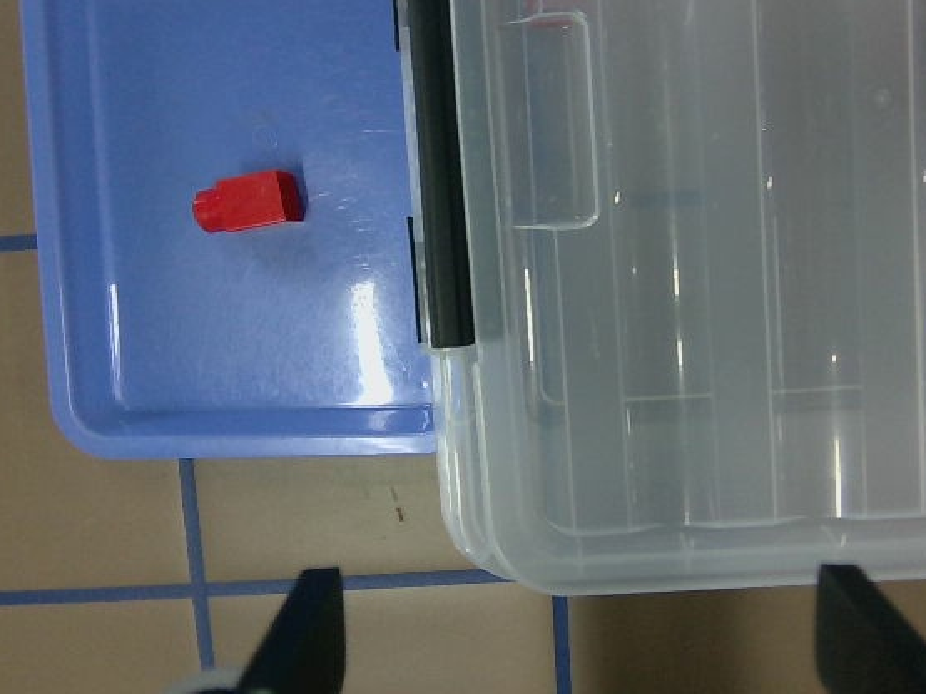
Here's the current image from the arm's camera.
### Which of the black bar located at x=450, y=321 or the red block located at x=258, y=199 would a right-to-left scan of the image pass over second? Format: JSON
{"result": "the red block"}

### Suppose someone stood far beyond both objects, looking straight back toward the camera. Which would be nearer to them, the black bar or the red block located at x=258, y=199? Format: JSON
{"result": "the red block"}

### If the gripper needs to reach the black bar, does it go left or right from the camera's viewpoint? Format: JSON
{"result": "left"}

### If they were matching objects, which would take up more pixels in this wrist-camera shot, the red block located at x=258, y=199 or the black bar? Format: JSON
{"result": "the black bar"}

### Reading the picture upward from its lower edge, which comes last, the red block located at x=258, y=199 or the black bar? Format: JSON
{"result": "the red block"}

